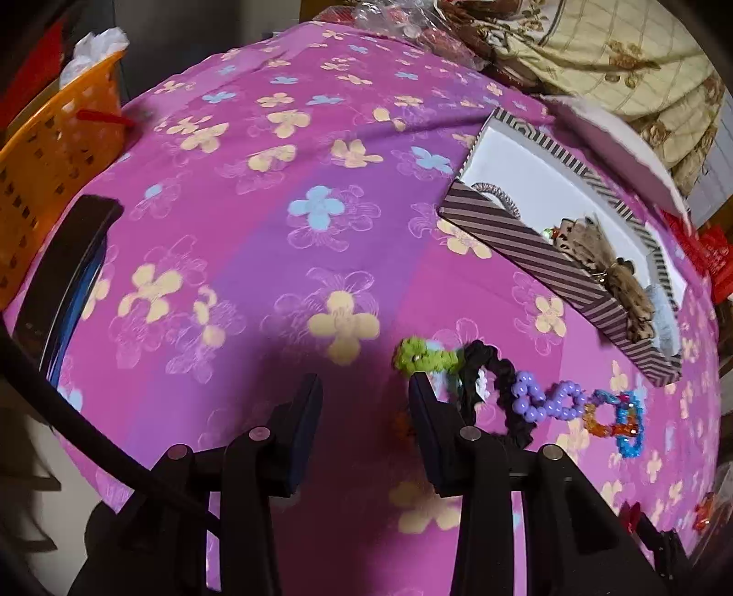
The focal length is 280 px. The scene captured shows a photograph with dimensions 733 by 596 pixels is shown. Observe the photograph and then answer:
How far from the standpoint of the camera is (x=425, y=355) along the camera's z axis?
14.3 cm

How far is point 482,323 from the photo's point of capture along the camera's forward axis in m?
0.170

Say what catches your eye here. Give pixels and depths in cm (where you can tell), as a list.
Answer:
- green crocheted scrunchie (424, 355): 14.4 cm
- purple bead bracelet (545, 404)
- orange plastic basket (51, 161)
- striped cardboard box (513, 234): 17.6 cm
- black ruffled scrunchie (502, 394): 15.0 cm
- pink flower-printed cloth (257, 151): 19.1 cm

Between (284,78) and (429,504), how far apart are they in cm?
46.8

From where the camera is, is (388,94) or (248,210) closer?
(248,210)

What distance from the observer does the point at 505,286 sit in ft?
0.612

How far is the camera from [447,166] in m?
0.232

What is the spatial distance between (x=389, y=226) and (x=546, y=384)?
0.156 meters

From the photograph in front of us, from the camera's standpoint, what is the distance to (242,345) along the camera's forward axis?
13.9 centimetres

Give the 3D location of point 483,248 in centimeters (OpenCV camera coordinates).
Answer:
(8.8, -4.5, 19.8)

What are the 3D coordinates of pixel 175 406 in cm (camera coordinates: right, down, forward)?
(-10.2, 5.3, 11.8)

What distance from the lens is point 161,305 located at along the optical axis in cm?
13.8

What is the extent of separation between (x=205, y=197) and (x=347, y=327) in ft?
0.467

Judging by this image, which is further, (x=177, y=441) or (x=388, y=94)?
(x=388, y=94)

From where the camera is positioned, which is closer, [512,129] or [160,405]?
[160,405]

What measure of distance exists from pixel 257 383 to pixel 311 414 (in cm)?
4.9

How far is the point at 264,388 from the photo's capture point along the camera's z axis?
13.3cm

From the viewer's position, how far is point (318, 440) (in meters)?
0.127
